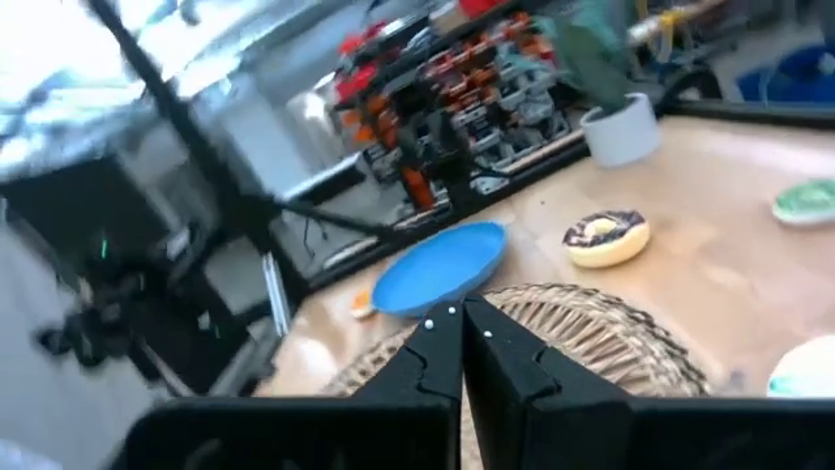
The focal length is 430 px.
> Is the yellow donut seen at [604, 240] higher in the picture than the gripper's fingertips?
Yes.
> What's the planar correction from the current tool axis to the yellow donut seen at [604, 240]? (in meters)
Right 0.162 m and down 0.085 m.
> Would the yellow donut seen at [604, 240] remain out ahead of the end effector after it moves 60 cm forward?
No.
